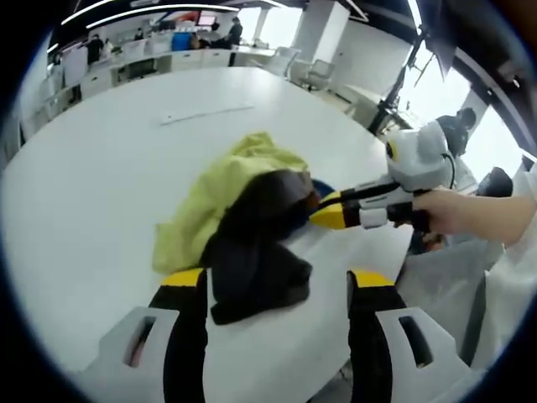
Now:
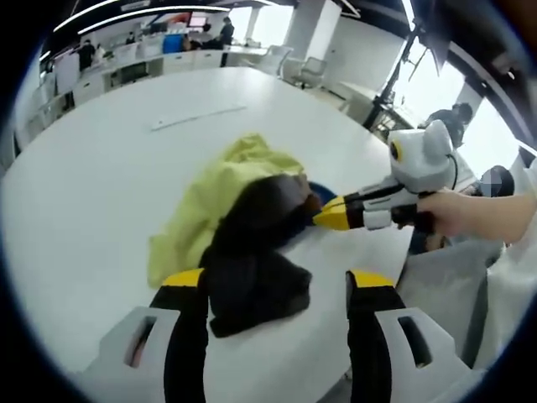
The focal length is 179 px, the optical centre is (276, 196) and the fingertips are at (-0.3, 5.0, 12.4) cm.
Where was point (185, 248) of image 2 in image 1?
[191, 234]
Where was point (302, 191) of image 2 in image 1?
[305, 187]
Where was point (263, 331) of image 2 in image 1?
[264, 319]
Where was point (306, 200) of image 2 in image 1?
[308, 196]
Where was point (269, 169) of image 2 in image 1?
[274, 164]
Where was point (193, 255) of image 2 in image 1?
[198, 242]
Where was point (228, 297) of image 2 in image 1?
[230, 287]
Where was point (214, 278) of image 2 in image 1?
[217, 265]
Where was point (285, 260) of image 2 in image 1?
[288, 252]
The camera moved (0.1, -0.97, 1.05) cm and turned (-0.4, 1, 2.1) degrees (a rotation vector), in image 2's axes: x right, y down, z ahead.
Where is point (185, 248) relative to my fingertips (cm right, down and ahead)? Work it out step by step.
Same point in image 1: (191, 234)
Lens distortion: too large to triangulate
Depth ≈ 16.1 cm
Right of the camera ≈ -9.4 cm
Down from the camera ≈ 5.3 cm
Offset = (right, down, depth) − fingertips = (-9.4, 5.3, 16.1) − (-0.3, 5.0, 12.4) = (-9.1, 0.3, 3.7) cm
Between the fingers? no
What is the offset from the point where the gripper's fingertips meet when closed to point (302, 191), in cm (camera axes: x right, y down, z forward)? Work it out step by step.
Same point in image 1: (305, 187)
Lens distortion: small
Corrected for the turn = (305, 187) rotated by (0.4, -1, -2.1) degrees = (301, 185)
Disparity in y = 185 − 191 = -6 px, too small to triangulate
Depth ≈ 23.3 cm
Right of the camera = (x − centre x) × depth / focal length = (302 − 276) × 23.3 / 179 = 3.4 cm
Down from the camera = (y − centre y) × depth / focal length = (191 − 196) × 23.3 / 179 = -0.7 cm
Offset = (right, down, depth) − fingertips = (3.4, -0.7, 23.3) − (-0.3, 5.0, 12.4) = (3.7, -5.7, 10.9) cm
Between the fingers? no
